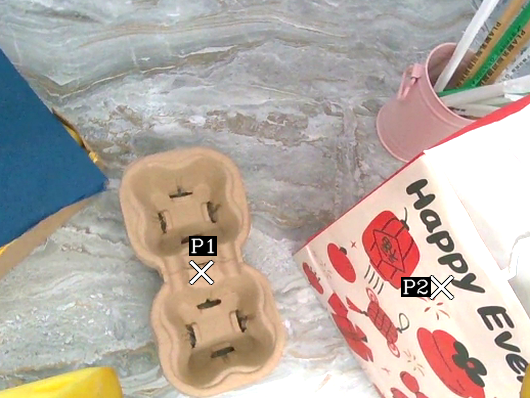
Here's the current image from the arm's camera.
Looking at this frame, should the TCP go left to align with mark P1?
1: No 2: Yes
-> 2
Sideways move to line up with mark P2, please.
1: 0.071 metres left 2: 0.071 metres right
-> 2
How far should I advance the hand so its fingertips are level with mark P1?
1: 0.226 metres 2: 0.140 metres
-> 1
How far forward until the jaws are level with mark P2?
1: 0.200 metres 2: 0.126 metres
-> 2
